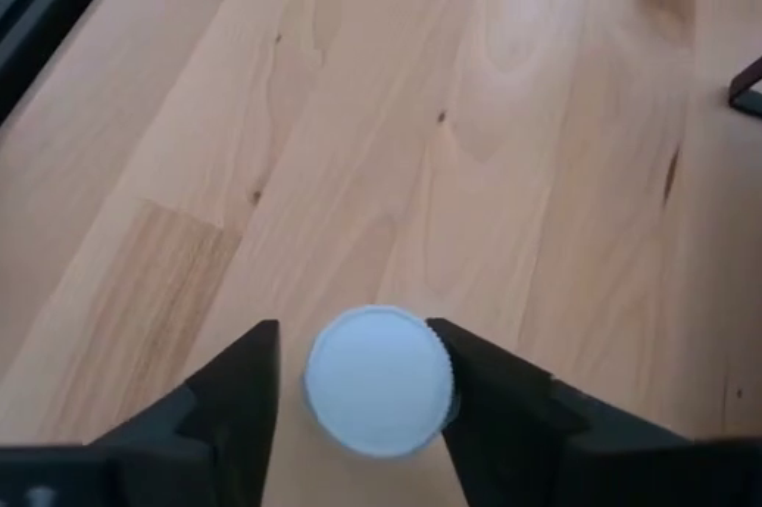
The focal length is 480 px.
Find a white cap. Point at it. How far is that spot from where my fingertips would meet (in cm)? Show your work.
Where the fingertips would meet: pixel (359, 346), depth ≈ 10.9 cm
White cap: pixel (378, 371), depth ≈ 8.3 cm
Ahead = object depth - fingertip depth = 8.3 - 10.9 = -2.6 cm
Right of the fingertips ≈ 0.1 cm
Down from the fingertips ≈ 0.0 cm
Straight-line distance = sqrt(ahead^2 + right^2 + down^2) = sqrt((-2.6)^2 + 0.1^2 + 0.0^2) = 2.6 cm
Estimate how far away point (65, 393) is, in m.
0.136
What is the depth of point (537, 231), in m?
0.160
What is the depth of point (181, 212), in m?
0.157
